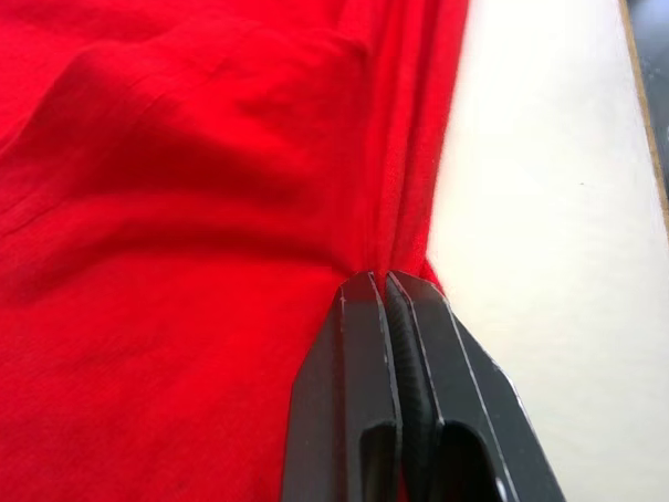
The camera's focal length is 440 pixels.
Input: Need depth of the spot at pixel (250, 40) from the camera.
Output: 117 millimeters
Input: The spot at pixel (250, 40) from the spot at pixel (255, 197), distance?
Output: 47 millimeters
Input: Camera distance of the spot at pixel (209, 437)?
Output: 81 millimeters
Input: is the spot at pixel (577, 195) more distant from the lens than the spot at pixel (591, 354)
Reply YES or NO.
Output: YES
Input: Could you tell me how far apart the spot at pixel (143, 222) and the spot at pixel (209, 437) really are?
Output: 48 millimeters
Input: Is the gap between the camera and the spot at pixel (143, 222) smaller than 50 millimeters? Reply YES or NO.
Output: NO
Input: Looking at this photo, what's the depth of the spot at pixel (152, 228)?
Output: 97 millimeters
